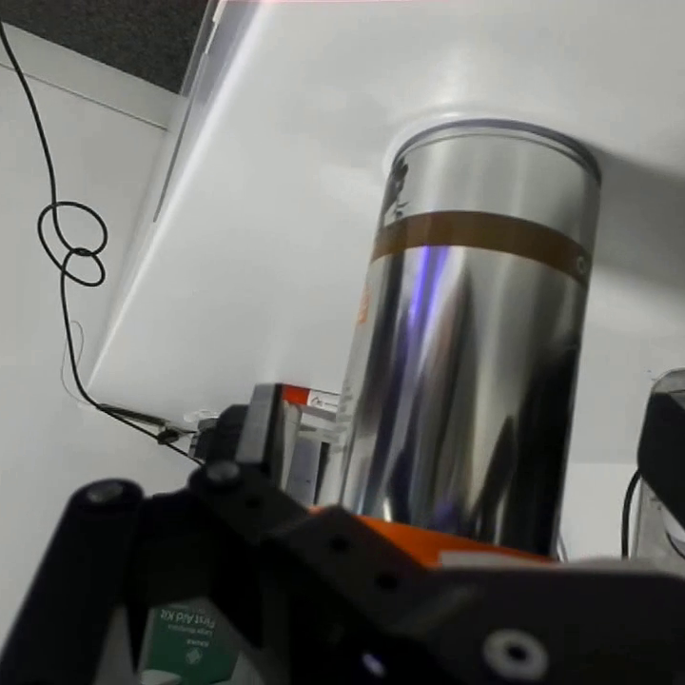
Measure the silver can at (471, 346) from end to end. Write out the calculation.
Real size ≈ 12.5 cm
Edges: (435, 530), (516, 125)
Size in the image = √((516 − 435)² + (530 − 125)²) = 413 px
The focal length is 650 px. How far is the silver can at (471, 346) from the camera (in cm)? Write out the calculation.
Depth = focal length × real size / size in the image = 650 × 12.5 / 413 = 19.7 cm
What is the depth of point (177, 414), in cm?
138.9
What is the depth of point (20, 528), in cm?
157.0
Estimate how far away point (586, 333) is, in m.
0.371
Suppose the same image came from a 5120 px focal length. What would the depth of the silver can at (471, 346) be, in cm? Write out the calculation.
Depth = focal length × real size / size in the image = 5120 × 12.5 / 413 = 155.0 cm
